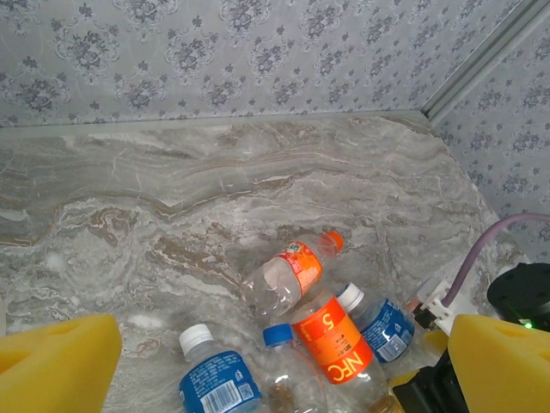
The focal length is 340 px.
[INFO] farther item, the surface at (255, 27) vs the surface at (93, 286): the surface at (255, 27)
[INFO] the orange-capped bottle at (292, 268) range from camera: 14.7 inches
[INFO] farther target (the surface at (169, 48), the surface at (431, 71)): the surface at (431, 71)
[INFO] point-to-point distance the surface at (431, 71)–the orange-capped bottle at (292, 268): 21.8 inches
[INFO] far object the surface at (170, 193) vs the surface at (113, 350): the surface at (170, 193)
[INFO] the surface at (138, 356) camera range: 12.8 inches
